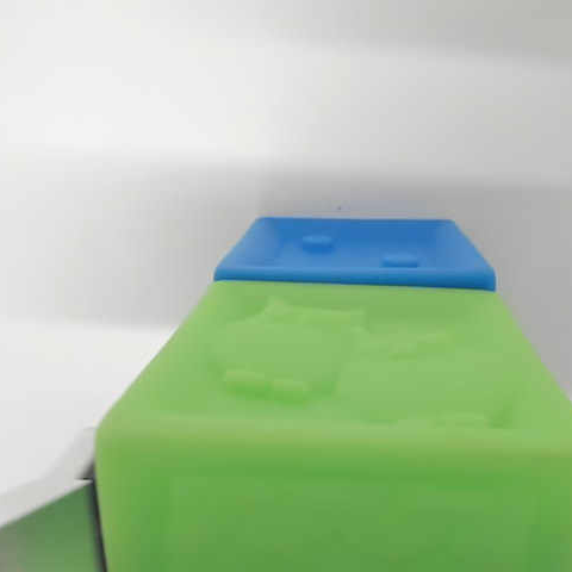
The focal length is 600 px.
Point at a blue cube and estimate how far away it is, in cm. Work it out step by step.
Location: (335, 250)
Edges: (235, 246), (480, 256)
Apparent size = √((480 − 235)² + (256 − 246)²) = 245 px
Physical size ≈ 5.3 cm
Depth = focal length × physical size ÷ apparent size = 600 × 5.3 ÷ 245 = 13.0 cm
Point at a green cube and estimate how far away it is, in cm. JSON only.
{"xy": [315, 428], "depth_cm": 7.3}
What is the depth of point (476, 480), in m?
0.073
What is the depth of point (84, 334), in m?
0.172
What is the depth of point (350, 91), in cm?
15.2
